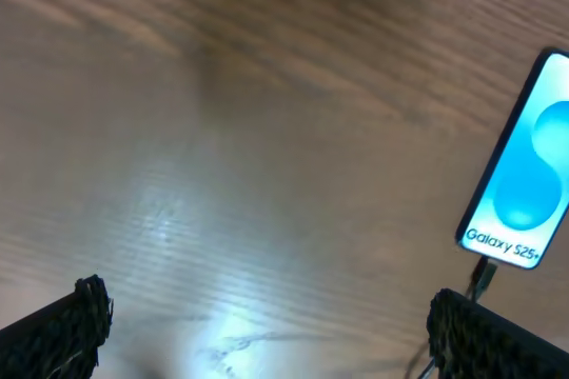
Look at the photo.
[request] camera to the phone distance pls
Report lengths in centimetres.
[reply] 26 cm
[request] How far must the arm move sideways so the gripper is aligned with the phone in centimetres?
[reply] 21 cm right
